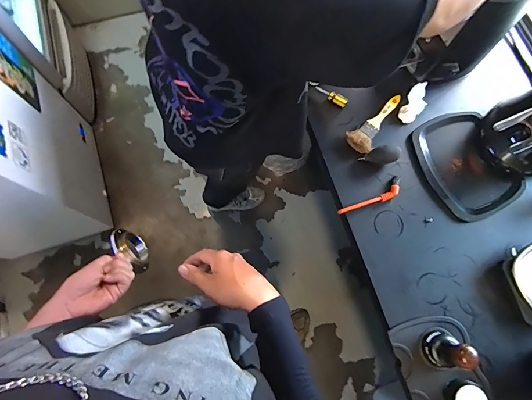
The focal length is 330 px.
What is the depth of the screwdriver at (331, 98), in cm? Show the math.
Edge pixels: (315, 86), (346, 105)
Physical size across the view ~ 8.5 cm
Size in pixels = sqrt((346 - 315)**2 + (105 - 86)**2) = 36 px
Depth = focal length * physical size / size in pixels = 330 * 8.5 / 36 = 77.9 cm
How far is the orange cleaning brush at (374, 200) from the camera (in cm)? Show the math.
Edge pixels: (338, 214), (399, 178)
Physical size across the view ~ 15.2 cm
Size in pixels = sqrt((399 - 338)**2 + (214 - 178)**2) = 71 px
Depth = focal length * physical size / size in pixels = 330 * 15.2 / 71 = 70.6 cm
